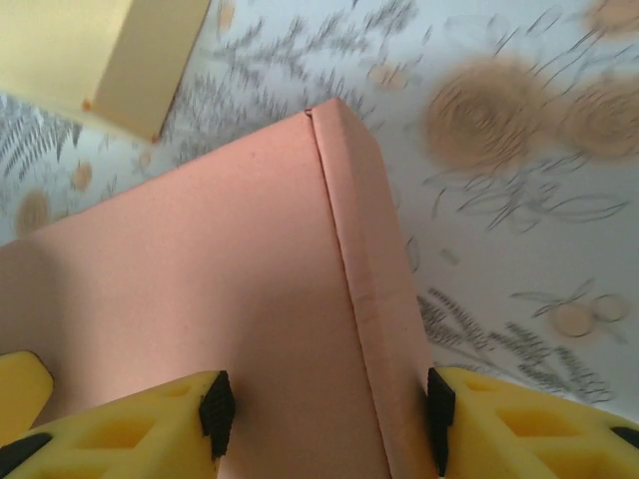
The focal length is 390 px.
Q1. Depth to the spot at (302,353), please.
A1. 0.084 metres

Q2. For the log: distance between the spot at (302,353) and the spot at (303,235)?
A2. 0.026 metres

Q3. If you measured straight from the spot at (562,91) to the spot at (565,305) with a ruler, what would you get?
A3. 0.074 metres

